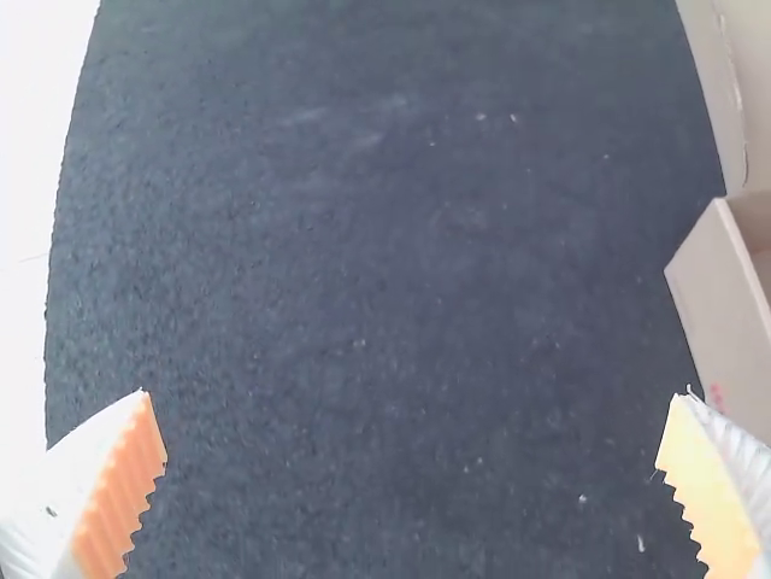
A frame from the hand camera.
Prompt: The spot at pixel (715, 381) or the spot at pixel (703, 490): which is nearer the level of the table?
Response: the spot at pixel (715, 381)

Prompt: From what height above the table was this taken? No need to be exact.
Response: roughly 0.33 metres

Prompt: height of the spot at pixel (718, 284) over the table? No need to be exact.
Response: roughly 0.05 metres

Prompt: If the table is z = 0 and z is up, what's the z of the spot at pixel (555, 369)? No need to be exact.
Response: roughly 0.00 metres

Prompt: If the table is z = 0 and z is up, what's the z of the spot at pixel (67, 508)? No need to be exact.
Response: roughly 0.24 metres

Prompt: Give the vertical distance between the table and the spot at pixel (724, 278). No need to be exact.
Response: roughly 0.06 metres

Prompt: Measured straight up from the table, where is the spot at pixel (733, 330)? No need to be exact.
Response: roughly 0.05 metres

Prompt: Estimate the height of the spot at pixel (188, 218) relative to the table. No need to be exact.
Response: roughly 0.00 metres

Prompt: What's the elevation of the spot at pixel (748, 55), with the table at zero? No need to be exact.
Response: roughly 0.13 metres

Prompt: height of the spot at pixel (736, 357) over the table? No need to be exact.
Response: roughly 0.05 metres

